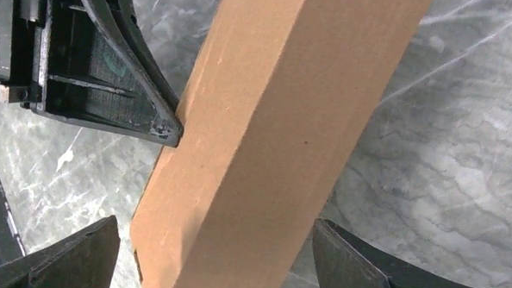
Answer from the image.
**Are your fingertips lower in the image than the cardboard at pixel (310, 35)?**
yes

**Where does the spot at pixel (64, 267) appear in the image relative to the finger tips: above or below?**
below

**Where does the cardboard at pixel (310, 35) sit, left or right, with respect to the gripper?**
right

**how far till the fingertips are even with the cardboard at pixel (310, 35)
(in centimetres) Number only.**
3.9

